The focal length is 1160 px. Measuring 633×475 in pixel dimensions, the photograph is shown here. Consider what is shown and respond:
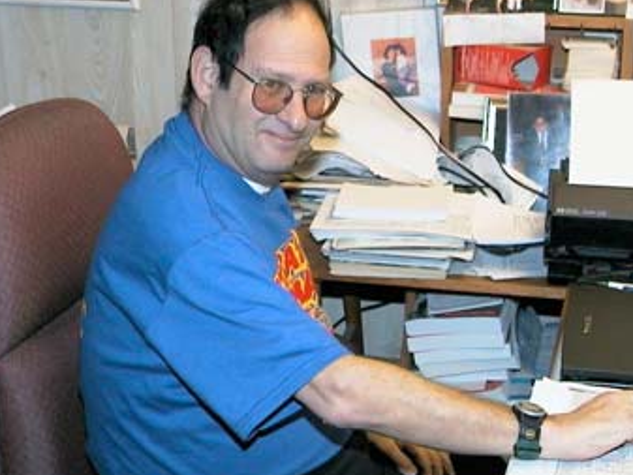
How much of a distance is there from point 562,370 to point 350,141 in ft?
2.91

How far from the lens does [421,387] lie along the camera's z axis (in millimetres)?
1380

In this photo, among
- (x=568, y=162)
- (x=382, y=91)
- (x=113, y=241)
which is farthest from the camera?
(x=382, y=91)

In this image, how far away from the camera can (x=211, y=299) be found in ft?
4.30

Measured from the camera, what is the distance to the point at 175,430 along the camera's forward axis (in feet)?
4.79

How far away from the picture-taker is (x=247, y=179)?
5.13 ft

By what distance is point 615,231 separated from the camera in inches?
74.1

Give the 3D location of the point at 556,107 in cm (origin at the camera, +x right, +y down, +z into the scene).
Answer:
(47, -25, 225)

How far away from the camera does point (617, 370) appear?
1534 mm

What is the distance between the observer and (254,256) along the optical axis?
1349 millimetres

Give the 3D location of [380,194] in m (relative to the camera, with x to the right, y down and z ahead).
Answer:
(0.12, -0.08, 2.11)

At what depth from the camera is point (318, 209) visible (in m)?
2.20

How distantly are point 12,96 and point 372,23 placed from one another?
33.3 inches

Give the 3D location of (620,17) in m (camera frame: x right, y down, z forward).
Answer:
(0.60, -0.43, 2.30)

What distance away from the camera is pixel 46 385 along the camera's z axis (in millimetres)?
1502

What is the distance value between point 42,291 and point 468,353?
897 mm

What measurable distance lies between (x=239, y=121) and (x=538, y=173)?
3.04 feet

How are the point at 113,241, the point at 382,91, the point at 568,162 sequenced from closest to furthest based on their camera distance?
1. the point at 113,241
2. the point at 568,162
3. the point at 382,91

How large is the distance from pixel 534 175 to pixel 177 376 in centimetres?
109

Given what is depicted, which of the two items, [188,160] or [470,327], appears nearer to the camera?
[188,160]

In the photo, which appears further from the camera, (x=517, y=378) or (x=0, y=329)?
(x=517, y=378)

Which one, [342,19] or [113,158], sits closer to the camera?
[113,158]

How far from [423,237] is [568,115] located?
48cm
